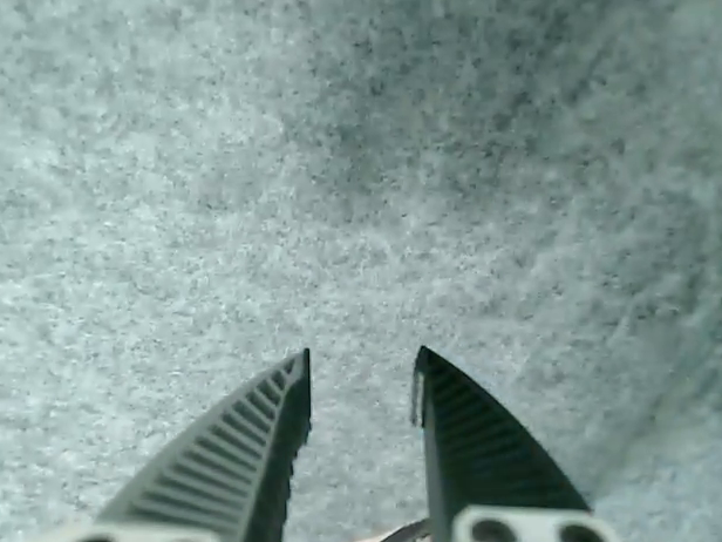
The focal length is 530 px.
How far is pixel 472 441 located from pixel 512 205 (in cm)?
8.6

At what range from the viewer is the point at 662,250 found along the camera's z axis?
0.175 metres

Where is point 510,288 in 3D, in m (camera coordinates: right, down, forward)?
(0.050, 0.006, 0.177)

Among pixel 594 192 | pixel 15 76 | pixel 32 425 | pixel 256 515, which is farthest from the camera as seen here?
pixel 32 425

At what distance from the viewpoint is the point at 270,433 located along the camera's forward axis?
0.097m

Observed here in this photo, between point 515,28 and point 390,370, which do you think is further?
point 390,370

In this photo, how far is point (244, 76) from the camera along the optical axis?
134 millimetres

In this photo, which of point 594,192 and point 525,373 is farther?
point 525,373

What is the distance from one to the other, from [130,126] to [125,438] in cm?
12.1

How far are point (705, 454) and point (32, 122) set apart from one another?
290 mm

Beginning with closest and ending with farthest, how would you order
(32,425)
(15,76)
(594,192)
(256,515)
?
(256,515), (15,76), (594,192), (32,425)

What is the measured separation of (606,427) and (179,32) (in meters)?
0.213

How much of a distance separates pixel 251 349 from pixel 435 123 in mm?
96

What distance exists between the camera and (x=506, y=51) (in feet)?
0.447

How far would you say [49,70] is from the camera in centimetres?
12.9

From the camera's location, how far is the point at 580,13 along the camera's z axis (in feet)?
0.436

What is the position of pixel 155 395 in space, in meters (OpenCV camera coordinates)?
(-0.073, 0.044, 0.188)

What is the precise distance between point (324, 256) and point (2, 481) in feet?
0.532

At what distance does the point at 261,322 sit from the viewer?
0.575ft

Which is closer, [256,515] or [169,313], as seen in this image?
[256,515]

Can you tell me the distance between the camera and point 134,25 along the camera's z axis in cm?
12.5

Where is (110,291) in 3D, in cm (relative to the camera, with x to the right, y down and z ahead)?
(-7.7, 0.6, 16.3)

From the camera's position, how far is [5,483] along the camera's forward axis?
207mm
